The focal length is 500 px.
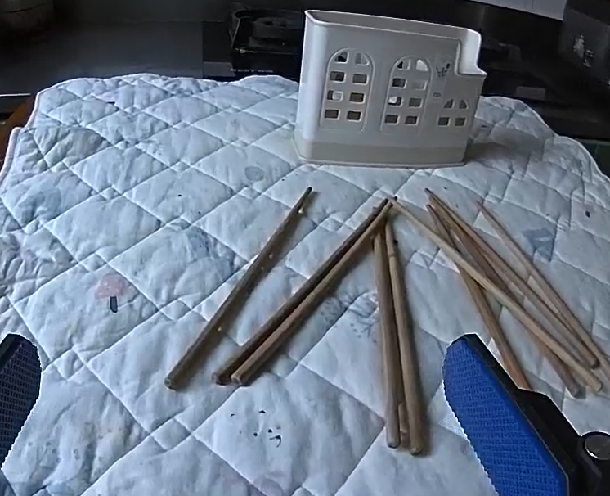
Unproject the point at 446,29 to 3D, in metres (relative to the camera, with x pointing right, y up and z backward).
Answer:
(0.161, 0.233, -0.501)

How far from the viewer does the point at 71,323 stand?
0.288 metres

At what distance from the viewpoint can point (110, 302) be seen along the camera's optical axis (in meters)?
0.308

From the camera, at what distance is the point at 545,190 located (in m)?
0.518

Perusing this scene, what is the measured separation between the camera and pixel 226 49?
0.878 metres

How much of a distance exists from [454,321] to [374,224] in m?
0.109

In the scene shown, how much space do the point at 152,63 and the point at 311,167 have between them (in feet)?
1.503

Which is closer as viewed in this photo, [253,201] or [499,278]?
[499,278]

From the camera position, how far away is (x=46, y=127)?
0.464 metres

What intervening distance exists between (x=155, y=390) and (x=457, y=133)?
1.338 feet

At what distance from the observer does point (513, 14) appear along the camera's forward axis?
1.215 metres

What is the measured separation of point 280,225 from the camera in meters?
0.405

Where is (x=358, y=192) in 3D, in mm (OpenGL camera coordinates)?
(50, 50, -464)

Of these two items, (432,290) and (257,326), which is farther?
(432,290)

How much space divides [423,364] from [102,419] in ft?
0.621

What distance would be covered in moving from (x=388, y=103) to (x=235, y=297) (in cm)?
26.3

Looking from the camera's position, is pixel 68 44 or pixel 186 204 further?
pixel 68 44

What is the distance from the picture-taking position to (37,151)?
44.2cm

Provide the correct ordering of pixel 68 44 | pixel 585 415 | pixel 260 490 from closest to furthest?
pixel 260 490, pixel 585 415, pixel 68 44

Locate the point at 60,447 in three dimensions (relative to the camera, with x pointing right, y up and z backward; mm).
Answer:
(-119, -104, -220)

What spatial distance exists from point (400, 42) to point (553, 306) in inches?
10.58

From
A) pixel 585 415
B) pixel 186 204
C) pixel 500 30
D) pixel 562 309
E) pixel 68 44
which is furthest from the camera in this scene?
pixel 500 30

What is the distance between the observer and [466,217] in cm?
45.5
